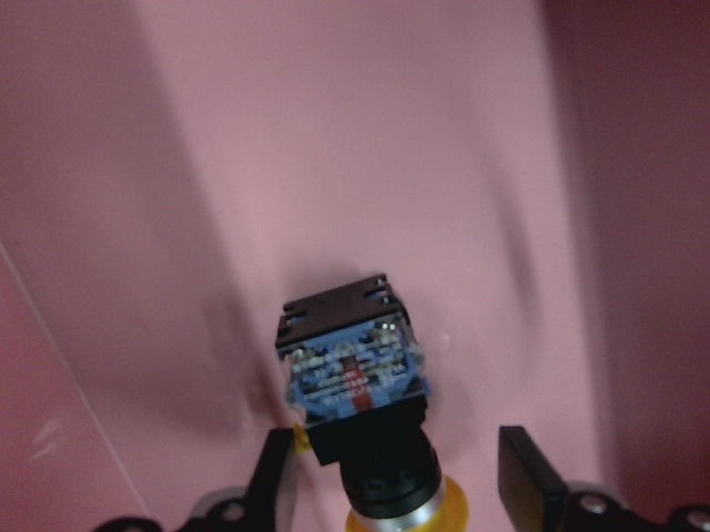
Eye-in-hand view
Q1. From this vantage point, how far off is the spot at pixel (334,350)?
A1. around 4.9 inches

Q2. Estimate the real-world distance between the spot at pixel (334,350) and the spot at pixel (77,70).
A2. around 3.7 inches

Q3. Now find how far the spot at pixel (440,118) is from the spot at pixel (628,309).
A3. around 3.4 inches

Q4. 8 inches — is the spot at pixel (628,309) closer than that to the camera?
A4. yes

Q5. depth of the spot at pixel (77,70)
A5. around 4.9 inches

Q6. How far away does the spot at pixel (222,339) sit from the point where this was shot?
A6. around 6.0 inches

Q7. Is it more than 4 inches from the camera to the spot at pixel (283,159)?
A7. yes

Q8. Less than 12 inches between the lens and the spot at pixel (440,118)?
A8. yes

